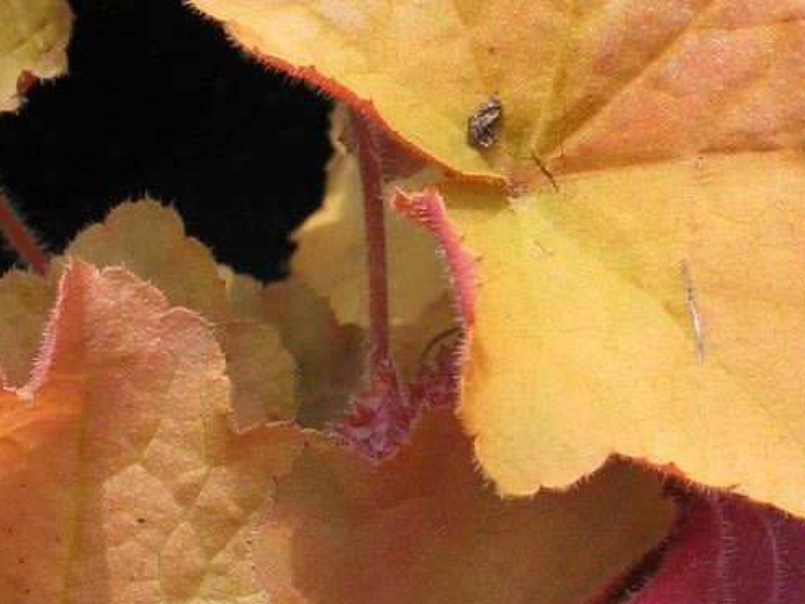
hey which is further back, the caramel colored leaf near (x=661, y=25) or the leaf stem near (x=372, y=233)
Looks like the leaf stem.
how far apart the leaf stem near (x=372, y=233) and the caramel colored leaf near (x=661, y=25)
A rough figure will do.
Looks like 7 cm.
